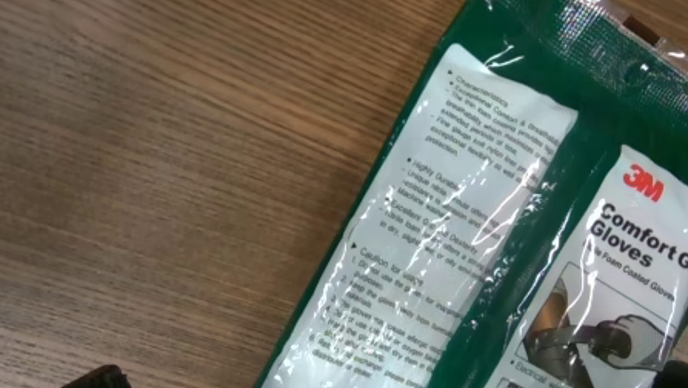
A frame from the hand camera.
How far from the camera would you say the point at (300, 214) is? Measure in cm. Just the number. 17.7
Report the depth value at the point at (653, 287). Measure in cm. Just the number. 17.0
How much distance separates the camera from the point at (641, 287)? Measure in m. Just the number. 0.170
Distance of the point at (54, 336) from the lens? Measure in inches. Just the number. 6.7
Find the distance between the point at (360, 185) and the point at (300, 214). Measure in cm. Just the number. 2.3
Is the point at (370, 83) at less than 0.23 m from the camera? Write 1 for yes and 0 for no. 1
